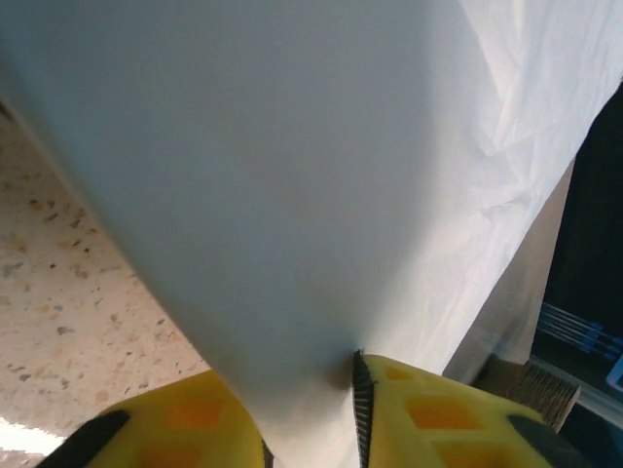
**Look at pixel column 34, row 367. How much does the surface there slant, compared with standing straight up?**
90 degrees

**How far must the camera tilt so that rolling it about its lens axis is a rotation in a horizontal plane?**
51 degrees

